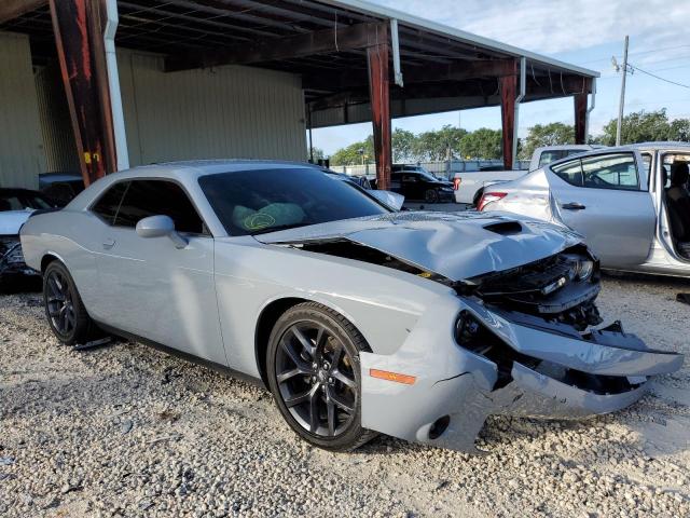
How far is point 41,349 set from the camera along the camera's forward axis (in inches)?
183

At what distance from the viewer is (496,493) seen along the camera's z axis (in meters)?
2.45

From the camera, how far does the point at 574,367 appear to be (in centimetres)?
260

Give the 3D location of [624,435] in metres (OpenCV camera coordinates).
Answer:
(1.42, 0.90, 2.88)

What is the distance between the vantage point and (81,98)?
9.66 meters

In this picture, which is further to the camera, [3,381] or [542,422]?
[3,381]

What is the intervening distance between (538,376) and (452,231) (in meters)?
0.89

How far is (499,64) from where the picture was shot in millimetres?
20500

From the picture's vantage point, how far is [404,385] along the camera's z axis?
8.01ft

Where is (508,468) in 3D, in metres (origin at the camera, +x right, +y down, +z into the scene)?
(0.76, 0.97, 2.62)

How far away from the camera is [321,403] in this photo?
114 inches

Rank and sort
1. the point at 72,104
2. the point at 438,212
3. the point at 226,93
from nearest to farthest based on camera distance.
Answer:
the point at 438,212 < the point at 72,104 < the point at 226,93

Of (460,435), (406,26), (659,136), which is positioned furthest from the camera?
(659,136)

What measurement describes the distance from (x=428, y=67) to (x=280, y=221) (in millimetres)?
21294

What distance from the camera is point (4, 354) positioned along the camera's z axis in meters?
4.52

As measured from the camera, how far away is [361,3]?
545 inches

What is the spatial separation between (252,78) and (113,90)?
13545 mm

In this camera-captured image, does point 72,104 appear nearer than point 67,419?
No

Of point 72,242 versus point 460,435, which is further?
point 72,242

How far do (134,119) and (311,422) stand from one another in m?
18.2

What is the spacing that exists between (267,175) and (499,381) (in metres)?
2.22

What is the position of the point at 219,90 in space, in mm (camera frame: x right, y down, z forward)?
(-4727, -6349, 21344)

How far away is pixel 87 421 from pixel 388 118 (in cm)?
1312
